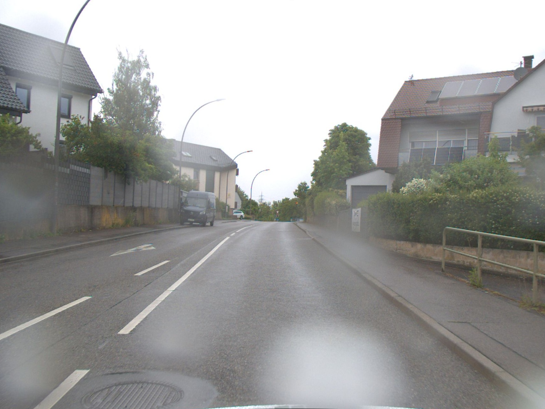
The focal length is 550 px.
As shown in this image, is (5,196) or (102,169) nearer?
(5,196)

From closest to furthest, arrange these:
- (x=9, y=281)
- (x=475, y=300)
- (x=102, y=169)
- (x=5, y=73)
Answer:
(x=475, y=300), (x=9, y=281), (x=102, y=169), (x=5, y=73)

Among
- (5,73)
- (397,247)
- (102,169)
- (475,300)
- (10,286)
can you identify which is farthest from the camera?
(5,73)

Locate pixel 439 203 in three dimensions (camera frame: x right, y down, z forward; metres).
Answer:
(4.51, -0.01, 14.71)

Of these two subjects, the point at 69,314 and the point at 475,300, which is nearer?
the point at 69,314

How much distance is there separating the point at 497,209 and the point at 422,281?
11.9ft

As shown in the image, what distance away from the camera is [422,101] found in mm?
37345

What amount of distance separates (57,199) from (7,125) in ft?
25.8

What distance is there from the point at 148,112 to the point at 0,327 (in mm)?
45253

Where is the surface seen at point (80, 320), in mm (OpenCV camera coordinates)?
(-2545, 1471, 7398)

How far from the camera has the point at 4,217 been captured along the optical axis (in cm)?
1772

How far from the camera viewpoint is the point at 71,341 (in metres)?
6.29

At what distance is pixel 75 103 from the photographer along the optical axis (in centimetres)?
3415

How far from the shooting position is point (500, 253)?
13355 mm

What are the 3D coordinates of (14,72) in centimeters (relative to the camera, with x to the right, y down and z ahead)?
(-1400, -686, 3027)

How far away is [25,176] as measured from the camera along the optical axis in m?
19.3

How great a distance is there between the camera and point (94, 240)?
21.6 metres

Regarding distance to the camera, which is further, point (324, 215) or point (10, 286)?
point (324, 215)

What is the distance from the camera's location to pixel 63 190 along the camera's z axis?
22.6 m

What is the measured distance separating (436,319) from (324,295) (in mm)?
2752

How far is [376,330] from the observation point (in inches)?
277

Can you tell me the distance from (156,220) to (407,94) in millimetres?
19634

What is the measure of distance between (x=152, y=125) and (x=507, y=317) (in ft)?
152
